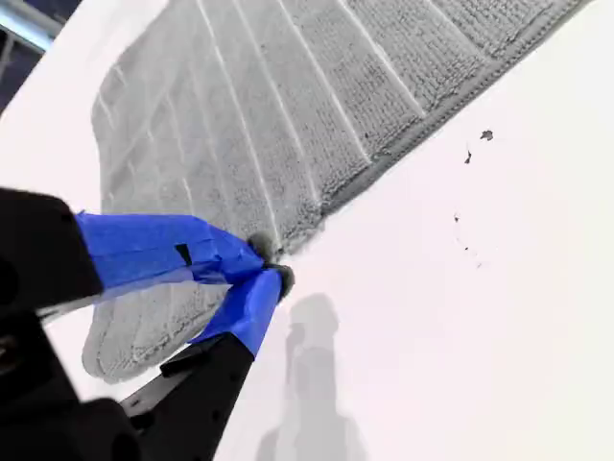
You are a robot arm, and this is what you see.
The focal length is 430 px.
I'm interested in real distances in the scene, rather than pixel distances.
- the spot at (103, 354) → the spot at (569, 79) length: 215 mm.
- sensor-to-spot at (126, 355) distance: 195 mm.
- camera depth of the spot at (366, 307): 121 mm.
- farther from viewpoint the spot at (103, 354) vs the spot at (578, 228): The spot at (103, 354).
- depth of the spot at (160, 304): 187 mm.
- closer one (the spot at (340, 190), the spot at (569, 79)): The spot at (569, 79).
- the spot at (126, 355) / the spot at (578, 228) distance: 182 mm.
